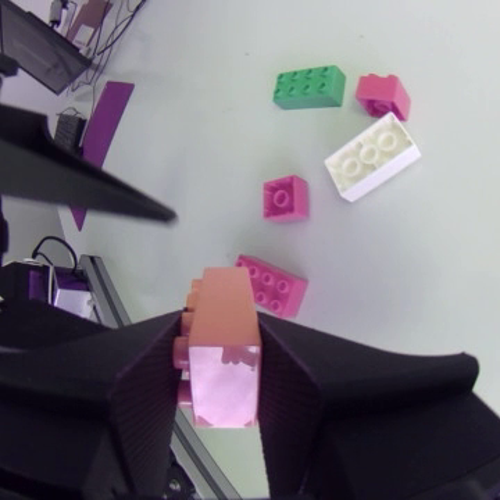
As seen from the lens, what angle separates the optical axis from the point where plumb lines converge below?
Approx. 43 deg

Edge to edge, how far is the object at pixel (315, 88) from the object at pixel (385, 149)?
Approx. 1.9 inches

